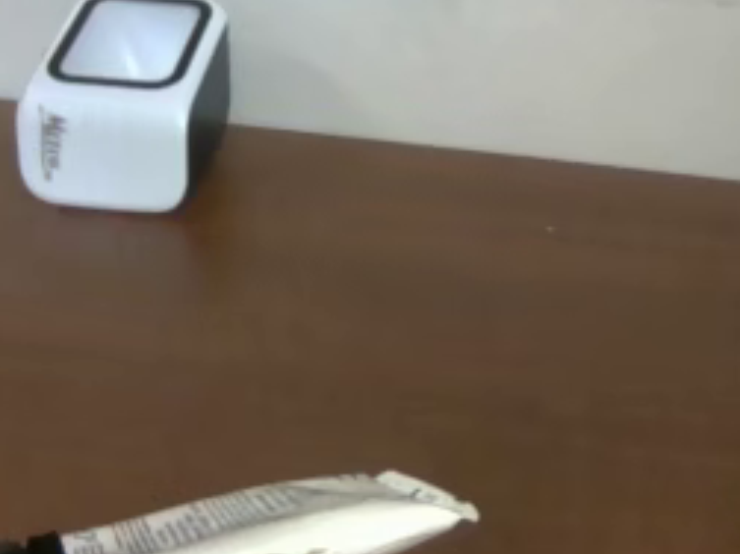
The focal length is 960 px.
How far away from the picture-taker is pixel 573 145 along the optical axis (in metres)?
0.615

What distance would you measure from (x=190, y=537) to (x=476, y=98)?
393 mm

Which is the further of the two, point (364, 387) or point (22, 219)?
point (22, 219)

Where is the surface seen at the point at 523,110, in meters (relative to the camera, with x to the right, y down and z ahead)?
(0.101, -0.108, 0.612)

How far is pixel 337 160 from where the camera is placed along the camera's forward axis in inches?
24.15

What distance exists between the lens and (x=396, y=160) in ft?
2.020

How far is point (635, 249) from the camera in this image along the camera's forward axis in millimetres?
521

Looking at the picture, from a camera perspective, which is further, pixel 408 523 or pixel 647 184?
pixel 647 184

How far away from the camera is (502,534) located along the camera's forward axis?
0.337m

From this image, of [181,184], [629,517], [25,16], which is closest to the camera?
[629,517]

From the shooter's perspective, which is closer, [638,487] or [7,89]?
[638,487]

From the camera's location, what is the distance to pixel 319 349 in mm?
437

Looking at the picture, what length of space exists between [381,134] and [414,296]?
197 mm

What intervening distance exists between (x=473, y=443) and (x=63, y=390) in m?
0.168

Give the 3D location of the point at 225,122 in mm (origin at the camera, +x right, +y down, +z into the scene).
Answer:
(-92, -102, 650)

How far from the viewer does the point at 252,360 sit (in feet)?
1.411

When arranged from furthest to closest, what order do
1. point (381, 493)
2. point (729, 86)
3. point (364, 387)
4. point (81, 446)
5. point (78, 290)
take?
point (729, 86)
point (78, 290)
point (364, 387)
point (81, 446)
point (381, 493)

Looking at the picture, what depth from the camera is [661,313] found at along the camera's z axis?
1.520 ft

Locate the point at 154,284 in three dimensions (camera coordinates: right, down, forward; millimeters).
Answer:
(-101, 3, 484)

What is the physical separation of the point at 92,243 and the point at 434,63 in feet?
0.774

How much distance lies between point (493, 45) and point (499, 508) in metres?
0.339

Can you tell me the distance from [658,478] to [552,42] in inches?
12.56

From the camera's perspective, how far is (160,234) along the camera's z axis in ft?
1.737
